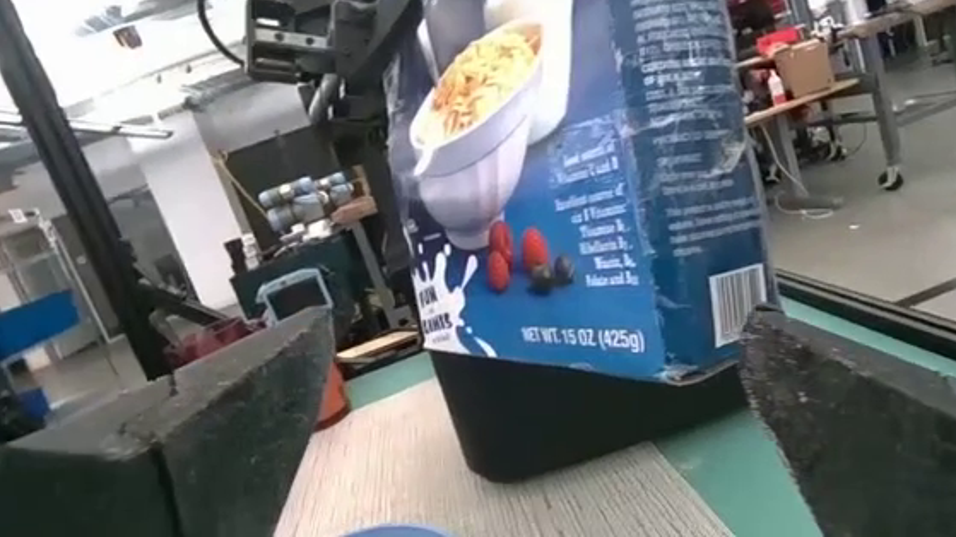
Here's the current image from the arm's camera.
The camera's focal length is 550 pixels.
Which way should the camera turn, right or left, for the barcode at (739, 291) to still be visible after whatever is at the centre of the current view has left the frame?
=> Right
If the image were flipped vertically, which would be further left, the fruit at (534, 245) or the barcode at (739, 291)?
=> The fruit
